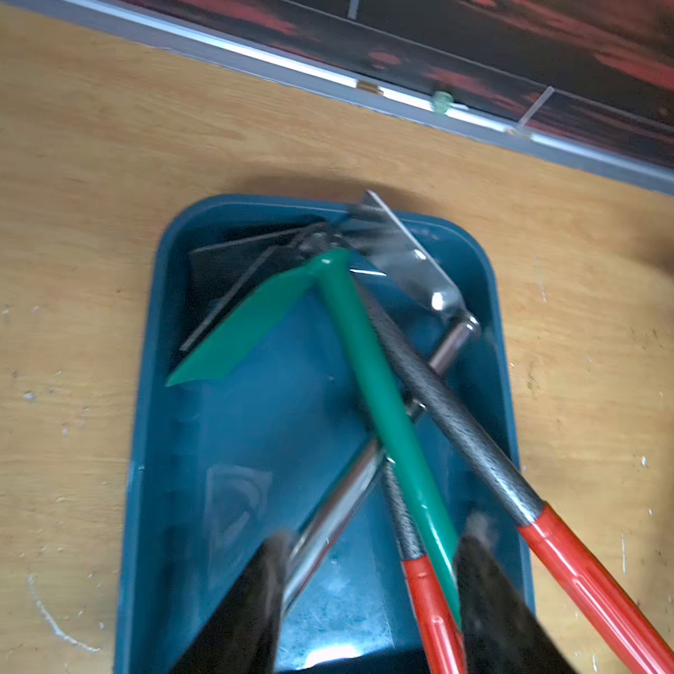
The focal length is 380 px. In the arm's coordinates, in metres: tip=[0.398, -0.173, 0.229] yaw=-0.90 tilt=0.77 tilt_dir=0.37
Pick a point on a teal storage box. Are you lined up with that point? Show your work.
Teal storage box: pixel (219, 445)
Where the gripper would land, going straight down: (284, 482)
Gap right in the image ≈ -0.051 m
Gap up in the image ≈ 0.026 m
Image right, in the arm's axes = (cos(yaw), sin(yaw)) = (cos(-0.90), sin(-0.90)) = (0.622, -0.783)
Image up, in the arm's axes = (-sin(yaw), cos(yaw)) = (0.783, 0.622)
Move = gap right × image right + gap up × image up = -0.051 × (0.622, -0.783) + 0.026 × (0.783, 0.622) = (-0.011, 0.056) m
Goal = tip + move = (0.398, -0.173) + (-0.011, 0.056) = (0.387, -0.117) m
Length of the move = √((-0.011)² + 0.056²) = 0.057 m
Lined up (within 0.02 m)? 0.057 ≥ 0.02, so no
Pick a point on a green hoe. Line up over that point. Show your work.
Green hoe: pixel (370, 373)
Where the gripper would land, going straight down: (284, 482)
Gap right in the image ≈ 0.042 m
Gap up in the image ≈ 0.066 m
Image right, in the arm's axes = (cos(yaw), sin(yaw)) = (cos(-0.90), sin(-0.90)) = (0.622, -0.783)
Image up, in the arm's axes = (-sin(yaw), cos(yaw)) = (0.783, 0.622)
Move = gap right × image right + gap up × image up = 0.042 × (0.622, -0.783) + 0.066 × (0.783, 0.622) = (0.078, 0.008) m
Goal = tip + move = (0.398, -0.173) + (0.078, 0.008) = (0.476, -0.165) m
Length of the move = √(0.078² + 0.008²) = 0.078 m
Lined up already (within 0.02 m)? 0.078 ≥ 0.02, so no
